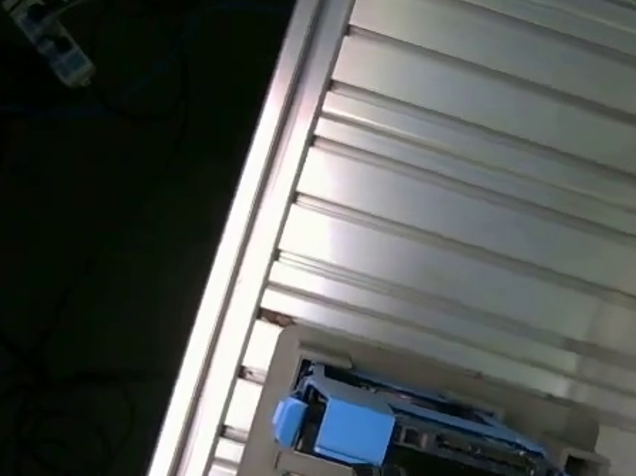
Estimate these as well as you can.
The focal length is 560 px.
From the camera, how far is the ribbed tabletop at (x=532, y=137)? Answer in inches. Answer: 14.9 in.
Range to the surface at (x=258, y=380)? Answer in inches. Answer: 14.4 in.
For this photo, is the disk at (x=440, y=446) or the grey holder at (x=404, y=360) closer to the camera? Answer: The disk.
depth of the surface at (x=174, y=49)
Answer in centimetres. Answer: 125.9 cm.
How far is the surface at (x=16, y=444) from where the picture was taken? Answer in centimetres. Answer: 117.6 cm.
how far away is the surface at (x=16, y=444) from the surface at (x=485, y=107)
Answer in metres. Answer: 1.209 m.
